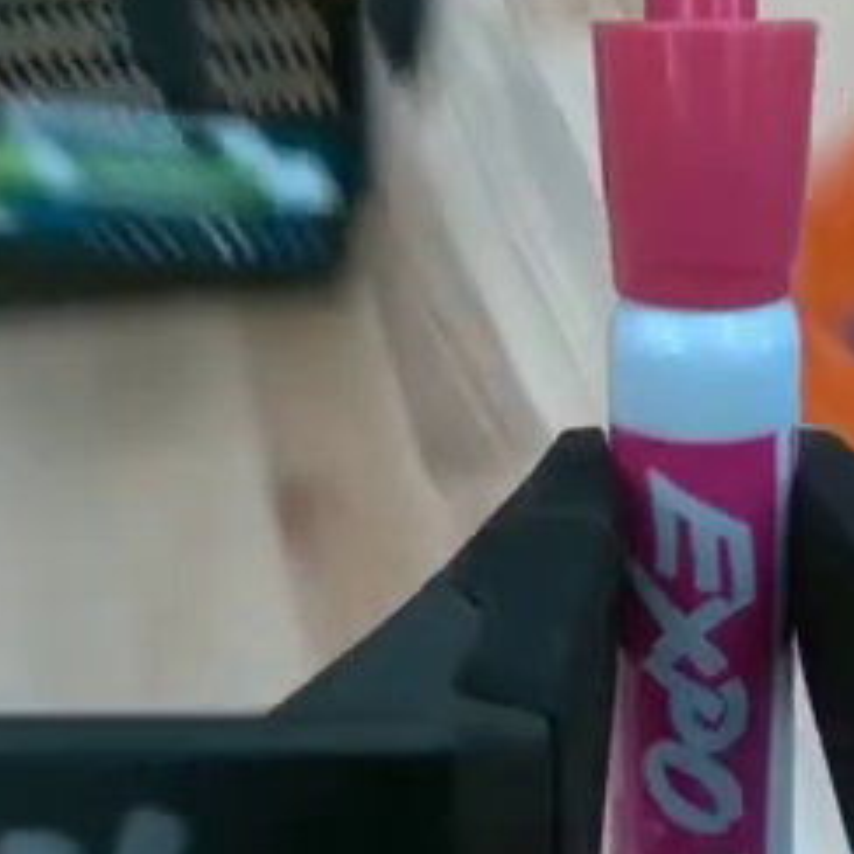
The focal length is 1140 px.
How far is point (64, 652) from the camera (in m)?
0.29
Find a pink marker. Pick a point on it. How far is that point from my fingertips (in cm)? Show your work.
Where the fingertips would meet: at (704, 472), depth ≈ 10.9 cm
Pink marker: at (701, 393), depth ≈ 9.2 cm
Forward = object depth − fingertip depth = 9.2 − 10.9 = -1.7 cm
Right of the fingertips ≈ -0.2 cm
Down from the fingertips ≈ -0.9 cm
Distance = √(forward² + right² + down²) = √((-1.7)² + (-0.2)² + (-0.9)²) = 1.9 cm
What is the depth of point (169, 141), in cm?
38.2
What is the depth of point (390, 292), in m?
0.38
